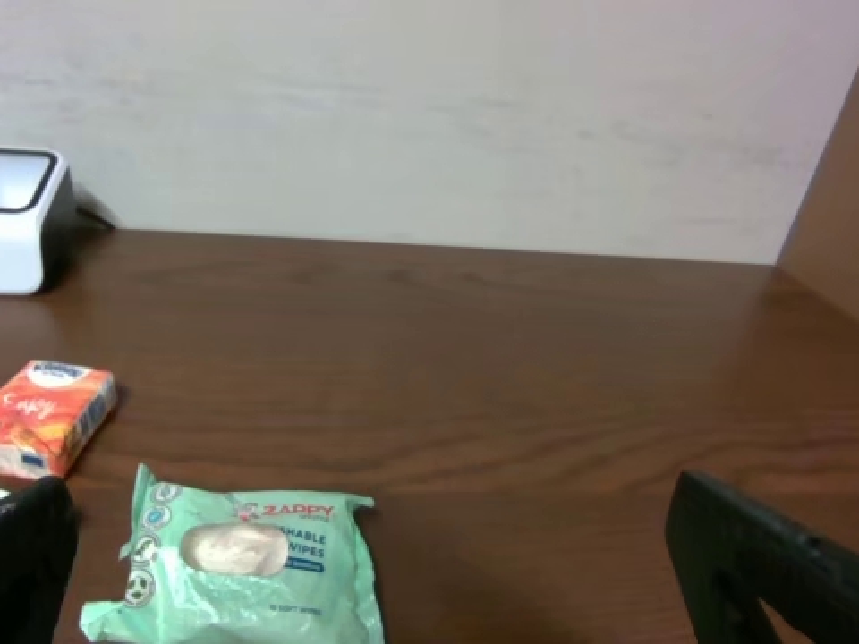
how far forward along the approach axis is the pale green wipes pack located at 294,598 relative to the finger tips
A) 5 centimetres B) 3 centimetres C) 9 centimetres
C) 9 centimetres
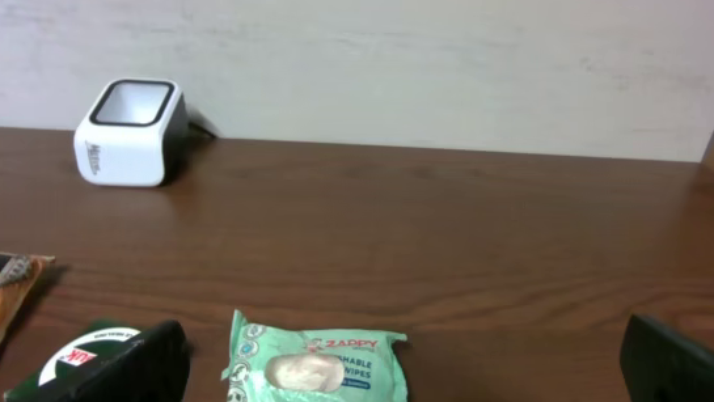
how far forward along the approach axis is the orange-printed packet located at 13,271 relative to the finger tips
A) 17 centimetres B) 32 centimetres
A) 17 centimetres
